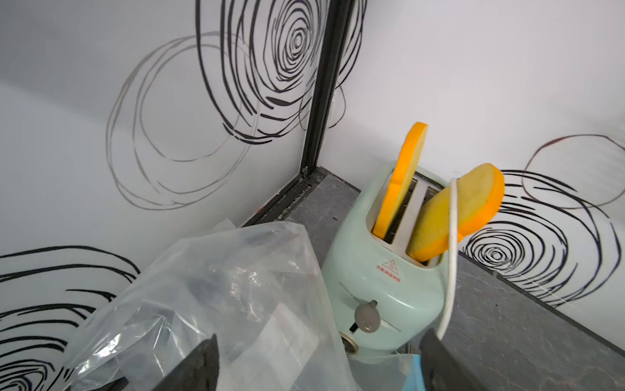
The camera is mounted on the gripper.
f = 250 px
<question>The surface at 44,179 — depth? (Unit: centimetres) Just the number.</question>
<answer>19.2</answer>
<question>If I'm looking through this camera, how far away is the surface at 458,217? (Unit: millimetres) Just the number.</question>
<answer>235</answer>
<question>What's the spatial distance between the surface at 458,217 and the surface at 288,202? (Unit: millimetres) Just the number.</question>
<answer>349</answer>
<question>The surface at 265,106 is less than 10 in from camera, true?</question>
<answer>no</answer>
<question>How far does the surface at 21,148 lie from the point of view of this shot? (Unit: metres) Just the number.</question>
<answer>0.174</answer>
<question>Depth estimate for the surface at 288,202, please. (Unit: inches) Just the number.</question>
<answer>20.8</answer>
